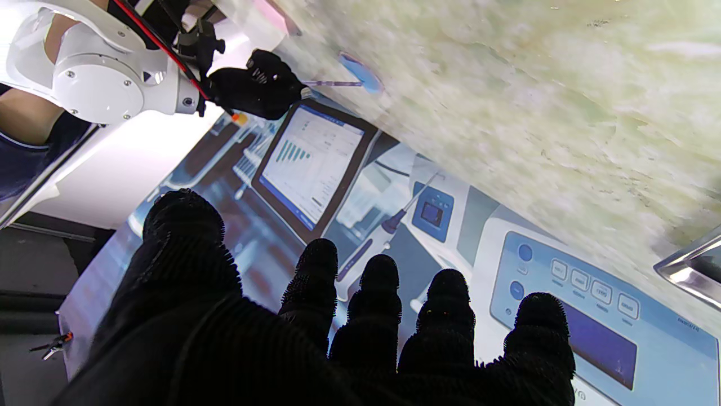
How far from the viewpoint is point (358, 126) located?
0.874 metres

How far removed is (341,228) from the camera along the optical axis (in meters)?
0.764

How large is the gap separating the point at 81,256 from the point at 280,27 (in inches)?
139.70

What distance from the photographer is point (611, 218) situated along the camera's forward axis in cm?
32.7

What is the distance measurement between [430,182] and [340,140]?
31.2 centimetres

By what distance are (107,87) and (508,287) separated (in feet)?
2.137

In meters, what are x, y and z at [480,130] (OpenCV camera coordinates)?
(0.146, -0.086, 0.362)

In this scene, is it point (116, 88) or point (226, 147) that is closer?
point (116, 88)

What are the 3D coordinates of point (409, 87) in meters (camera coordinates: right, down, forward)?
(0.068, -0.150, 0.398)

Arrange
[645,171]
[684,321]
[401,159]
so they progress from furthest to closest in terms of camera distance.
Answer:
1. [401,159]
2. [684,321]
3. [645,171]

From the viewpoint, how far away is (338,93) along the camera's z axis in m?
0.736

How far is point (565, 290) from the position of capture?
52.6 cm

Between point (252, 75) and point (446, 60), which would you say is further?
point (252, 75)

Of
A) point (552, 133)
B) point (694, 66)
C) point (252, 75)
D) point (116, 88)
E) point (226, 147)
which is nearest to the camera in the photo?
point (694, 66)

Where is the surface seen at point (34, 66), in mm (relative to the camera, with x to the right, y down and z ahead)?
(-316, -134, 294)

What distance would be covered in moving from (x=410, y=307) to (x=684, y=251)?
0.440 metres

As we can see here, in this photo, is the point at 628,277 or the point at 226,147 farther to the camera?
the point at 226,147

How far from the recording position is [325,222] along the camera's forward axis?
2.602 ft

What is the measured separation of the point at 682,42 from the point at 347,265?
0.644 m

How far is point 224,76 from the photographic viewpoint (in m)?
0.401

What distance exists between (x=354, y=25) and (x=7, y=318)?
332.5cm

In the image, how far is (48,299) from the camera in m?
2.467

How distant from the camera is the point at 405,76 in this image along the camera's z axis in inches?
14.87
